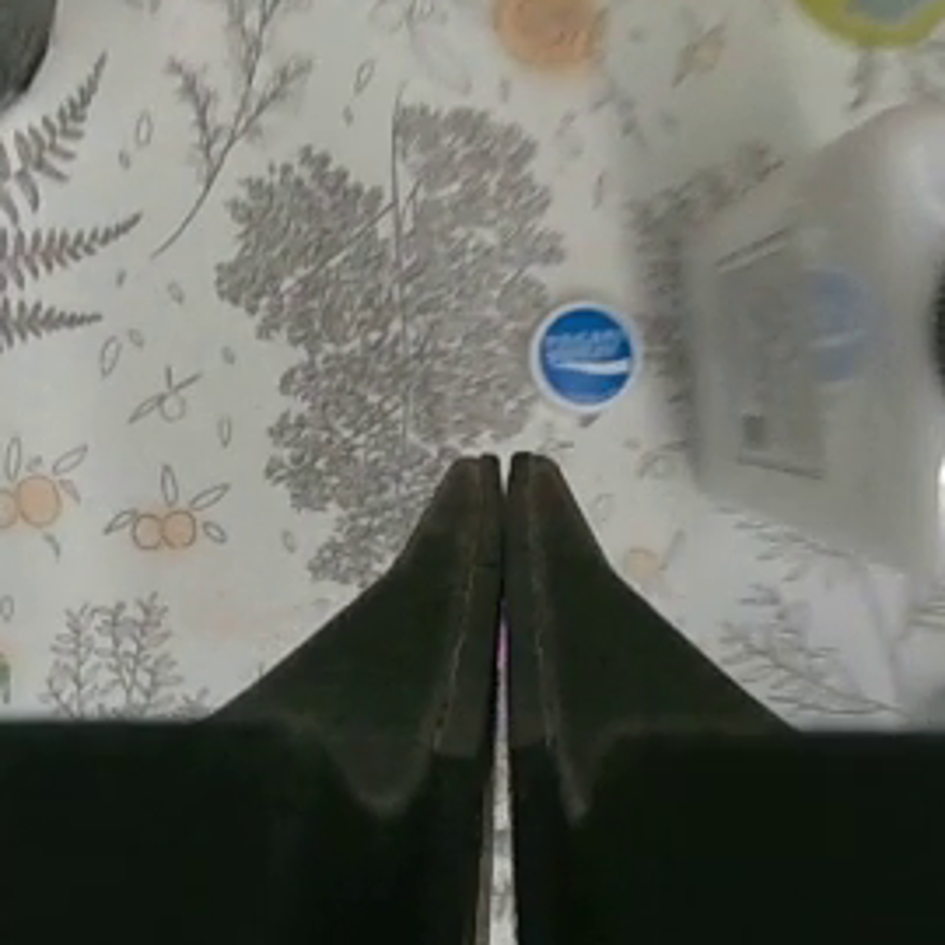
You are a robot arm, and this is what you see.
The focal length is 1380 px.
1. Which of the blue cap at (582, 358) or the white bottle at (943, 323) could be slid left, as the camera sees it, without getting any closer to the other?
1. the blue cap 2. the white bottle
1.
2. If this image were mirrored left-to-right, would the white bottle at (943, 323) then be to the left or right of the blue cap at (582, 358)?
1. right 2. left
2.
3. If the blue cap at (582, 358) gets picked up only if it is not farther from the camera than the white bottle at (943, 323), does the blue cap at (582, 358) get picked up?
1. no 2. yes
1.
4. Someone says the white bottle at (943, 323) is nearer to the camera than the blue cap at (582, 358). Are they right?
1. no 2. yes
2.
